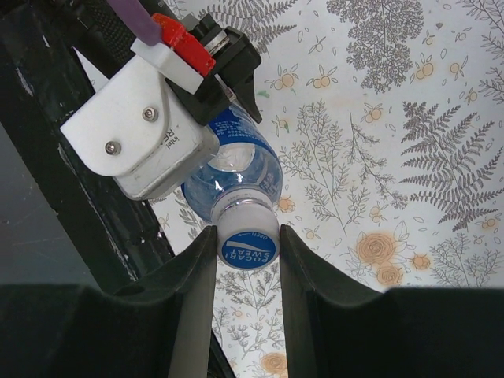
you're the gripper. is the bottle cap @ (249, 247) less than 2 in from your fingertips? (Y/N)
Y
